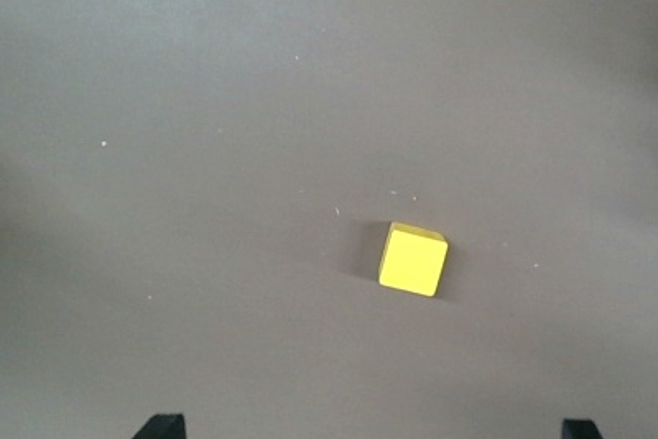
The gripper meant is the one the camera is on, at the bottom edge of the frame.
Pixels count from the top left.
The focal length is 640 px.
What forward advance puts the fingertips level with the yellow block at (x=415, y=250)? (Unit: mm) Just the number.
384

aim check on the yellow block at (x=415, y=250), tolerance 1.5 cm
No.

